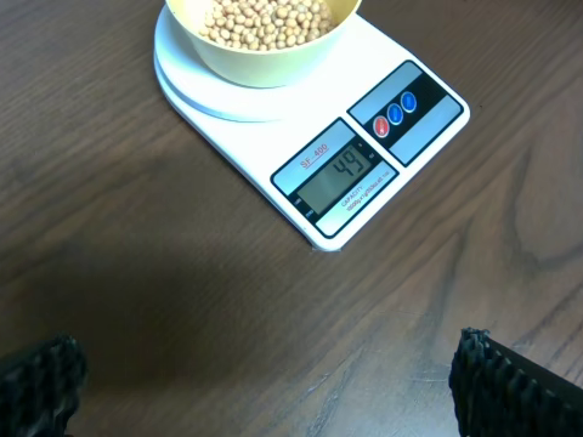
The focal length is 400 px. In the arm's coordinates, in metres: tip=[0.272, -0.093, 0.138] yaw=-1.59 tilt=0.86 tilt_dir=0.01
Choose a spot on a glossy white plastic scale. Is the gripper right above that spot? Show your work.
Glossy white plastic scale: pixel (259, 123)
Where the gripper would land: (276, 374)
Offset right in the image ≈ -0.012 m
Offset up in the image ≈ 0.154 m
Image right, in the arm's axes = (cos(yaw), sin(yaw)) = (cos(-1.59), sin(-1.59)) = (-0.019, -1.000)
Image up, in the arm's axes = (-sin(yaw), cos(yaw)) = (1.000, -0.019)
Move = offset right * image right + offset up * image up = -0.012 * (-0.019, -1.000) + 0.154 * (1.000, -0.019) = (0.154, 0.009) m
New position = tip + move = (0.272, -0.093) + (0.154, 0.009) = (0.426, -0.084) m
Distance to move = sqrt(0.154^2 + 0.009^2) = 0.154 m
Lined up (within 0.02 m)? 0.154 >= 0.02, so no
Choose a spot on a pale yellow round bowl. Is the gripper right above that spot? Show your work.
Pale yellow round bowl: pixel (272, 68)
Where the gripper would land: (276, 374)
Offset right in the image ≈ -0.002 m
Offset up in the image ≈ 0.160 m
Image right, in the arm's axes = (cos(yaw), sin(yaw)) = (cos(-1.59), sin(-1.59)) = (-0.019, -1.000)
Image up, in the arm's axes = (-sin(yaw), cos(yaw)) = (1.000, -0.019)
Move = offset right * image right + offset up * image up = -0.002 * (-0.019, -1.000) + 0.160 * (1.000, -0.019) = (0.160, -0.001) m
New position = tip + move = (0.272, -0.093) + (0.160, -0.001) = (0.432, -0.094) m
Distance to move = sqrt(0.160^2 + (-0.001)^2) = 0.160 m
Lined up (within 0.02 m)? 0.160 >= 0.02, so no
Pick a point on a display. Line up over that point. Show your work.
Display: pixel (347, 165)
Where the gripper would land: (276, 374)
Offset right in the image ≈ 0.046 m
Offset up in the image ≈ 0.126 m
Image right, in the arm's axes = (cos(yaw), sin(yaw)) = (cos(-1.59), sin(-1.59)) = (-0.019, -1.000)
Image up, in the arm's axes = (-sin(yaw), cos(yaw)) = (1.000, -0.019)
Move = offset right * image right + offset up * image up = 0.046 * (-0.019, -1.000) + 0.126 * (1.000, -0.019) = (0.125, -0.048) m
New position = tip + move = (0.272, -0.093) + (0.125, -0.048) = (0.397, -0.141) m
Distance to move = sqrt(0.125^2 + (-0.048)^2) = 0.134 m
Lined up before the move (within 0.02 m)? 0.134 >= 0.02, so no
